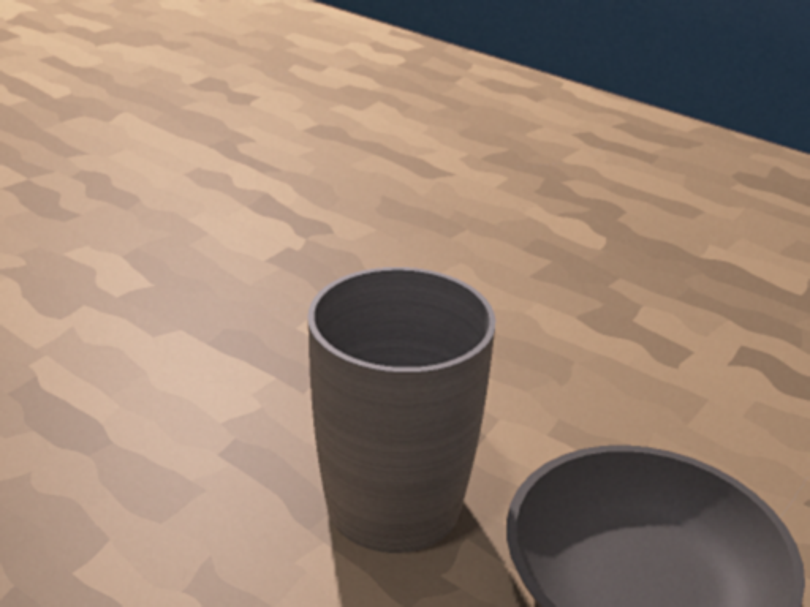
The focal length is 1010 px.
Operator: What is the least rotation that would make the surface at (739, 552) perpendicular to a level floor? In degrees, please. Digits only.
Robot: 49
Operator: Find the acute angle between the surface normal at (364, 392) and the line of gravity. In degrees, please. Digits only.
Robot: 90
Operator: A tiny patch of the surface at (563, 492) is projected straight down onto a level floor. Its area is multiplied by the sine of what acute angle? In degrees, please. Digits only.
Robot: 40
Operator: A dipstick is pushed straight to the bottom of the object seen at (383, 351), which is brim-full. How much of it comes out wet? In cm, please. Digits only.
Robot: 6.5
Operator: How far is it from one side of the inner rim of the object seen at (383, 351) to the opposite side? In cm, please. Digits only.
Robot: 5.0
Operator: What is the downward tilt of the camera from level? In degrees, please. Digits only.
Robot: 33
